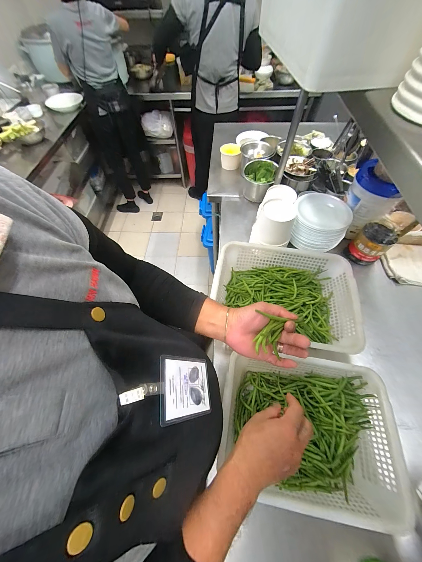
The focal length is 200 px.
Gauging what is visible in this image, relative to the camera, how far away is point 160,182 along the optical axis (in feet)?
6.64

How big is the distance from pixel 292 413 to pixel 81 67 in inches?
71.31

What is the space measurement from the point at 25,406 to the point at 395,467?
1.931ft

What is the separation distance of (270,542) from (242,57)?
2323 millimetres

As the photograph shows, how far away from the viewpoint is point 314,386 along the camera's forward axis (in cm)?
48.7

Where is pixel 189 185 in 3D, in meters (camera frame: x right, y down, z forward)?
(-0.219, -0.951, 2.018)

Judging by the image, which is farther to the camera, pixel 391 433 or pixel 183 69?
pixel 183 69

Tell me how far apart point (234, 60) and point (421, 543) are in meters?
1.94

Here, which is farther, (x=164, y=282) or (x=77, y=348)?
(x=164, y=282)

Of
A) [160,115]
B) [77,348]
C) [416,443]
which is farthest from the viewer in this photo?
[160,115]

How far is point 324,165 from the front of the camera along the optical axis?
769 mm

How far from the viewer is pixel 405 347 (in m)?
0.56

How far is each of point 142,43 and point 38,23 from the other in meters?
0.59

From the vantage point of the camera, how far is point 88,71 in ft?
3.73

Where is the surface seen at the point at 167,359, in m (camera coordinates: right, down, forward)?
(-0.057, 0.104, 0.266)

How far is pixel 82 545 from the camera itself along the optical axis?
145 millimetres

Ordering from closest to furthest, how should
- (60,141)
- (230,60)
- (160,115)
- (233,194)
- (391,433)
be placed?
(391,433) < (233,194) < (230,60) < (60,141) < (160,115)

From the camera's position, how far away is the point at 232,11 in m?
1.14

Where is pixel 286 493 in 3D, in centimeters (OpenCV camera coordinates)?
(13.4, 38.1, 36.2)

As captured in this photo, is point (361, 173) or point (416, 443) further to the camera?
point (361, 173)

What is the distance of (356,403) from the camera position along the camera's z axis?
44.9 centimetres

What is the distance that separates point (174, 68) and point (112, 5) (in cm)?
47.6

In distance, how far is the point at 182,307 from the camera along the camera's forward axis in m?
0.41
